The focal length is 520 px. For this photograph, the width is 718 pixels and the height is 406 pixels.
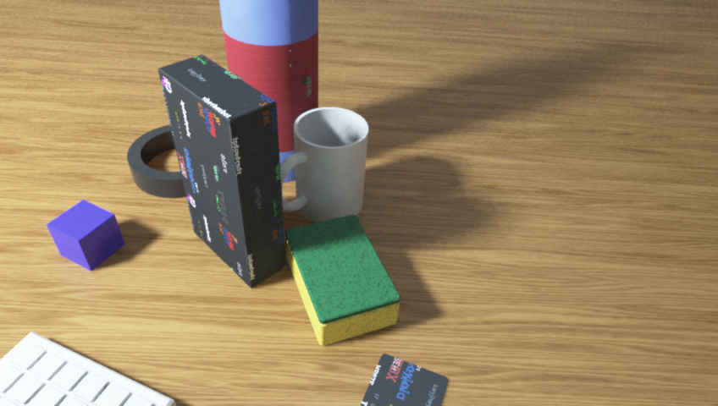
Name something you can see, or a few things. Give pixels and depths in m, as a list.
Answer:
- mug [328, 167]: 0.463 m
- block [86, 234]: 0.431 m
- box [228, 164]: 0.364 m
- sponge [340, 279]: 0.413 m

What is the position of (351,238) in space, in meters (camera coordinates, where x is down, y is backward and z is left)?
(0.030, -0.448, 0.006)

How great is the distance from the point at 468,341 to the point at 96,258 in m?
0.324

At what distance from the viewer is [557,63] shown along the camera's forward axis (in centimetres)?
80.6

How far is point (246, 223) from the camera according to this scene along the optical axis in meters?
0.396

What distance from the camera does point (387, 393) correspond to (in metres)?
0.379

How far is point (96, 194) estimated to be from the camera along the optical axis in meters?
0.524

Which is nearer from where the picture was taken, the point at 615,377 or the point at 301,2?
the point at 615,377

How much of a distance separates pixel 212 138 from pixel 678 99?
0.684 m

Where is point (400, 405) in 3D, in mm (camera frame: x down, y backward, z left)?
(146, -373, -30)

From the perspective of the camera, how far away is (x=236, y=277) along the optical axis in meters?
0.454

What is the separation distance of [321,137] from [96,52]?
0.442 meters

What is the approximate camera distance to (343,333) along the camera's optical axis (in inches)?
15.92

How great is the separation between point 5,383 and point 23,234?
0.171 meters

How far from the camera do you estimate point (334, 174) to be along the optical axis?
46.9 centimetres

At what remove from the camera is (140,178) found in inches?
20.44

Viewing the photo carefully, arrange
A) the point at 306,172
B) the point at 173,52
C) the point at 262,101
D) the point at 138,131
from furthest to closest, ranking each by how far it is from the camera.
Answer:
the point at 173,52, the point at 138,131, the point at 306,172, the point at 262,101

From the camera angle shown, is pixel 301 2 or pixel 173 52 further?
pixel 173 52
